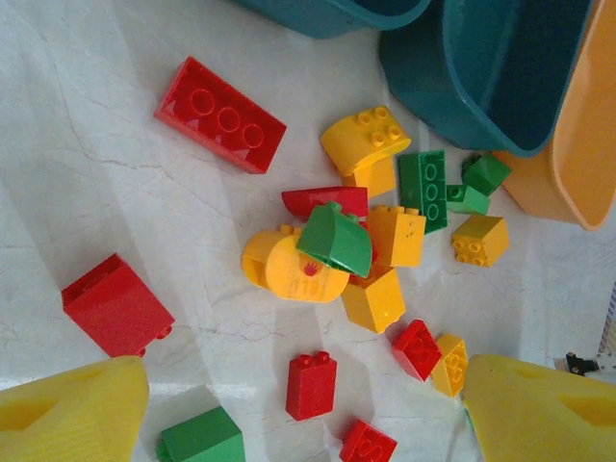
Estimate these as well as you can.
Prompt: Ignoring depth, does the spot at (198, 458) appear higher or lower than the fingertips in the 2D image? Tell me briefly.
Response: In the 2D image, the spot at (198, 458) appears lower than the fingertips.

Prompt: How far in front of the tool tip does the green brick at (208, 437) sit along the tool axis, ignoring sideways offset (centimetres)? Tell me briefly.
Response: The green brick at (208, 437): 7.2 cm.

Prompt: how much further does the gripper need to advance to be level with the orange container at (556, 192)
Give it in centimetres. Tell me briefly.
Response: Approximately 24.8 cm.

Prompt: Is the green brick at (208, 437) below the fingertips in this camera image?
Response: Yes.

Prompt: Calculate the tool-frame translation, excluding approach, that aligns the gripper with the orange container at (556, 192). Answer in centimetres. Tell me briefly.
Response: It's 22.7 cm right and 4.2 cm down.

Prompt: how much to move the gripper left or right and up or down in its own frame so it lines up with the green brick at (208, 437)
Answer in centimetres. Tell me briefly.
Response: Move 5.4 cm left and 12.6 cm down.

